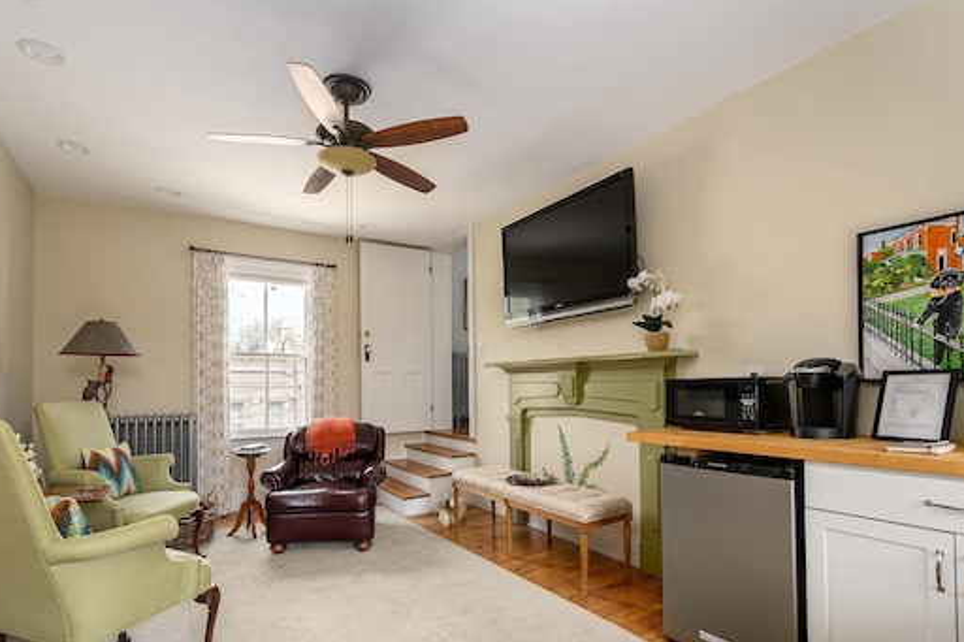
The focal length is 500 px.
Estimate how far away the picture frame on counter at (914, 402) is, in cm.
187.5
